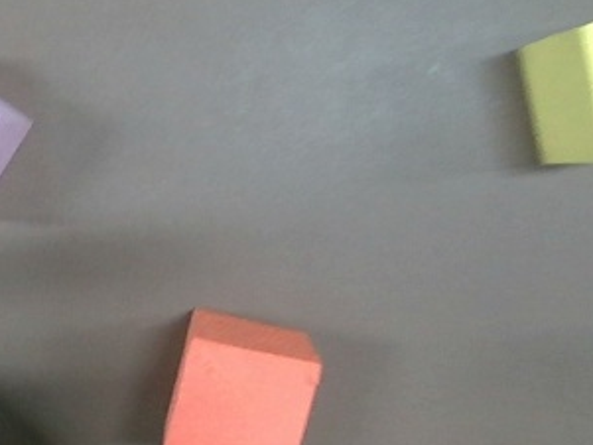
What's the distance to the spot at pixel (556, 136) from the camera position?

Roughly 383 mm from the viewpoint.

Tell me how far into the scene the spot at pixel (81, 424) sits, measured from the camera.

About 387 mm from the camera.

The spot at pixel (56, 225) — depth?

Close to 376 mm.

